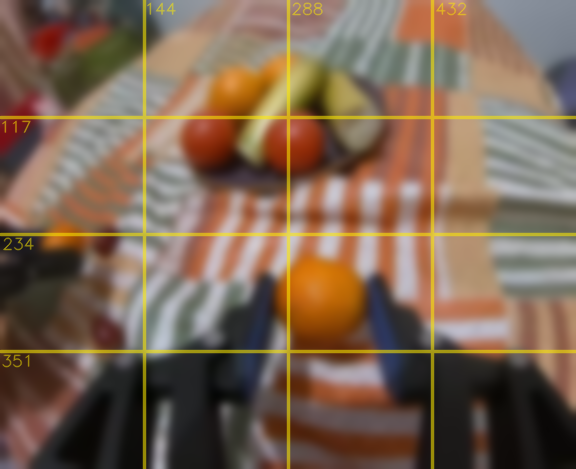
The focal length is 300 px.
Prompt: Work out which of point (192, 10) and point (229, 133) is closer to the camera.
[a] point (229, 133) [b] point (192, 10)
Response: a

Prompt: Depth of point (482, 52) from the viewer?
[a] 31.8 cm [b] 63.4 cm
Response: a

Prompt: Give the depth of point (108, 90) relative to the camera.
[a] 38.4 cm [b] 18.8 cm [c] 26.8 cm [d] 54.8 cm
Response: a

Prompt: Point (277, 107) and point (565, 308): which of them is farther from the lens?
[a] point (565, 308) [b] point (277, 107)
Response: b

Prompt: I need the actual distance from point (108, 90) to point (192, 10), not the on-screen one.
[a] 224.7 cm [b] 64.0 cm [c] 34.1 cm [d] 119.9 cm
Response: d

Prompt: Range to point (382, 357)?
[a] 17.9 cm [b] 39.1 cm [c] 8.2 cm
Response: c

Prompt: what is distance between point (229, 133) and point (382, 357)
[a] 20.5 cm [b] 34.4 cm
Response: a

